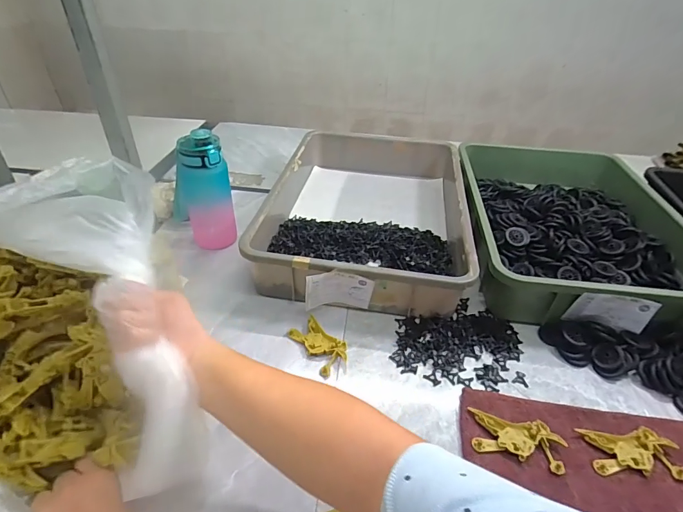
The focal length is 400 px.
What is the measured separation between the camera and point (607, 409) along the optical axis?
1.734 feet

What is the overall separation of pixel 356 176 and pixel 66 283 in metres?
0.68

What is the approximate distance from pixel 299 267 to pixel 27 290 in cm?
36.3

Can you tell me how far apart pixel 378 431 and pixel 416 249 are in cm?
45.4

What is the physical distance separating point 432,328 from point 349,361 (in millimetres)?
138

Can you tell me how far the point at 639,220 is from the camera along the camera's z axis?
82.7cm

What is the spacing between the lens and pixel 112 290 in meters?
0.37

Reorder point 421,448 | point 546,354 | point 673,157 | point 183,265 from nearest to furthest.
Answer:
point 421,448 → point 546,354 → point 183,265 → point 673,157

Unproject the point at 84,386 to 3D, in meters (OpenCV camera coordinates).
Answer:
(-0.280, 0.143, 0.435)

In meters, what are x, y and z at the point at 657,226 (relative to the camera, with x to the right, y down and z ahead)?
(0.607, -0.058, 0.767)

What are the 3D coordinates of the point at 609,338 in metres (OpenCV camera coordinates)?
(0.381, 0.117, 0.568)

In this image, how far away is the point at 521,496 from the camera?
0.25 m

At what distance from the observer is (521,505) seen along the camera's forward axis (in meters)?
0.24

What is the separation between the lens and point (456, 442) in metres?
0.48

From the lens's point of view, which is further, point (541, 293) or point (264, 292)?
point (264, 292)

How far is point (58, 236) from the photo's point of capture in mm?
441

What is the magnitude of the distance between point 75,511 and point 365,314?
1.385 feet

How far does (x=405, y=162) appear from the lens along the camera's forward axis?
1.04 metres

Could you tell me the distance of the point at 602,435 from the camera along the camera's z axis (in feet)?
1.55

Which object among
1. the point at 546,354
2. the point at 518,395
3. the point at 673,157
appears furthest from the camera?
the point at 673,157

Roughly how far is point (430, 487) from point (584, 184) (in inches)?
38.68

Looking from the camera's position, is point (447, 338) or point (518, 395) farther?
point (447, 338)

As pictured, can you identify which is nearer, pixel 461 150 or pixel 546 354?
pixel 546 354
